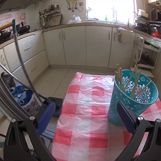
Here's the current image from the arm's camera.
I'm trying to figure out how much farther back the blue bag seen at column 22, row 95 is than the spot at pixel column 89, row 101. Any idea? Depth difference is 13.2 cm.
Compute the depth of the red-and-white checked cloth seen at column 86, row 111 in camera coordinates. Roughly 27.2 cm.
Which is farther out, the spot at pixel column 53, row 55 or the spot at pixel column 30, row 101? The spot at pixel column 53, row 55 is more distant.
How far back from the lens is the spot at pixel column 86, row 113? Roughly 26.7 cm from the viewpoint.
